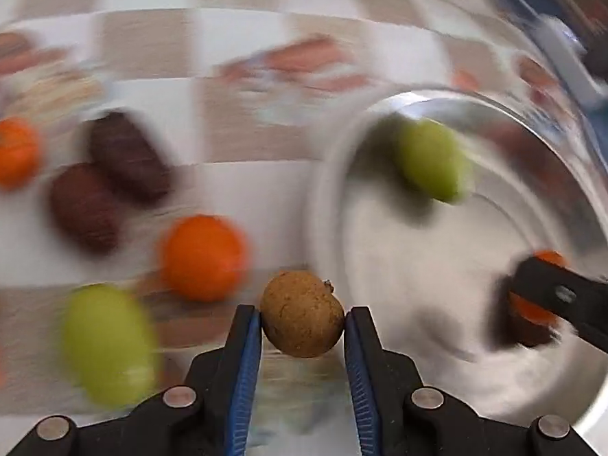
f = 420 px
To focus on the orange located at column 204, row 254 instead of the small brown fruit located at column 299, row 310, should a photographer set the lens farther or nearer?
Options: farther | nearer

farther

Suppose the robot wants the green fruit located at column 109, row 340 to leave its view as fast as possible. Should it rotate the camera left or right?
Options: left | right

right

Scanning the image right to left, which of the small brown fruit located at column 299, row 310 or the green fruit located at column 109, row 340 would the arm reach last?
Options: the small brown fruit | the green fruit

the green fruit

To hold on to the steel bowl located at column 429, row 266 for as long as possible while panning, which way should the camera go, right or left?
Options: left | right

right

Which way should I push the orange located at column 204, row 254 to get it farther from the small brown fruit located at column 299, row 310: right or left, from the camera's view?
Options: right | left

left

